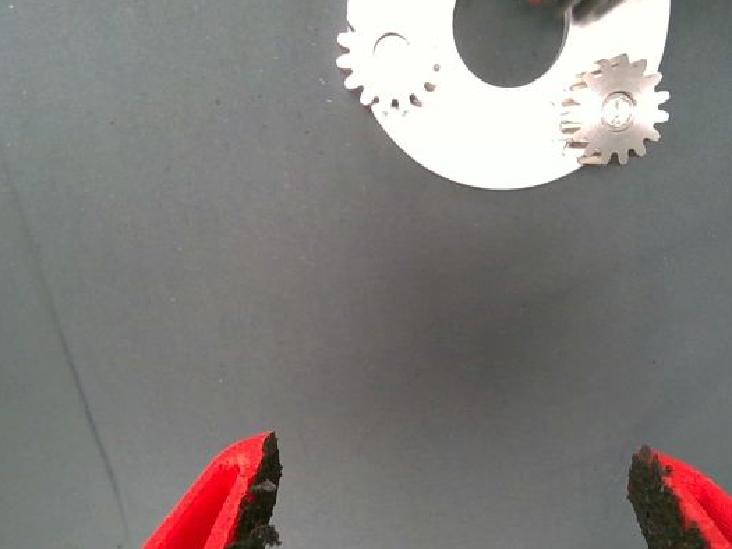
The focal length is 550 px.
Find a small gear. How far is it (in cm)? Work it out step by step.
Location: (611, 109)
Opposite edges: (563, 110), (660, 110)
Size in the image = 660 − 563 = 97 px
Real size ≈ 4.2 cm
Distance = focal length × real size ÷ size in the image = 550 × 4.2 ÷ 97 = 23.8 cm
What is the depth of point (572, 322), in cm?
29.0
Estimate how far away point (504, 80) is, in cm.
24.6
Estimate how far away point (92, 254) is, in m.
0.262
